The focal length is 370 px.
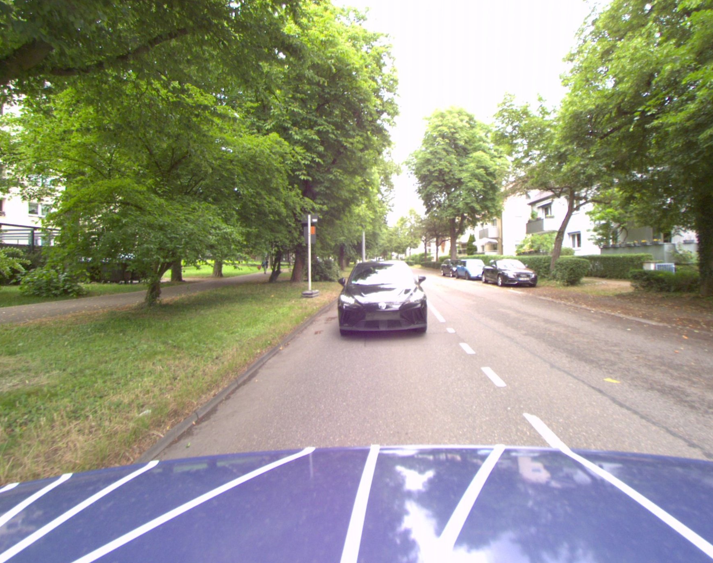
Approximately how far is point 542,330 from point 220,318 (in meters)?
7.59

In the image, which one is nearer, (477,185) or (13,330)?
(13,330)

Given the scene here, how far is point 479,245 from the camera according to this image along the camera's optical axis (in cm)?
5081

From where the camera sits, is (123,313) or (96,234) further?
(123,313)

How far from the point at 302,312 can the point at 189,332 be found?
3508 mm

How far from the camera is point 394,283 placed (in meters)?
8.62

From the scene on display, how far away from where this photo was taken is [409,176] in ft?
114

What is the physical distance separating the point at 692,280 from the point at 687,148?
6.23m

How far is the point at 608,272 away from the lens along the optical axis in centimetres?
2044

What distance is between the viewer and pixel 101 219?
6.74 m

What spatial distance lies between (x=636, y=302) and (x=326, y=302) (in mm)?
10476

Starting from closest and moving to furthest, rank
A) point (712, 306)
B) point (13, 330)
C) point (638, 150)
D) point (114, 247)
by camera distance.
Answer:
point (114, 247)
point (13, 330)
point (712, 306)
point (638, 150)

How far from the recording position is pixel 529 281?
17.4 metres

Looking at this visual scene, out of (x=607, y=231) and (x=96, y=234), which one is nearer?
(x=96, y=234)

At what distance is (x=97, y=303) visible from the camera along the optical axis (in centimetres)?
1236

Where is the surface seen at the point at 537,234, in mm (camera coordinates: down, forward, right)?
(-3885, 29667, 15090)

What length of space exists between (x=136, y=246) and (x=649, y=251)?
2287 cm

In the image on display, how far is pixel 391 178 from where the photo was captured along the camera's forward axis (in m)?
48.8

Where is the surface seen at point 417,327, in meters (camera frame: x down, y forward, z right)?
(0.87, 7.15, 1.21)

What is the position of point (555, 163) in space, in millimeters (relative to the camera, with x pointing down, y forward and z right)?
(-3464, 10352, 5885)

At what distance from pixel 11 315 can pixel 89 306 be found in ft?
6.63

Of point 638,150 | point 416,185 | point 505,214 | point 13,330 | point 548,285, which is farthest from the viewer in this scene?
point 505,214

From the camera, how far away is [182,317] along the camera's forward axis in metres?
9.73
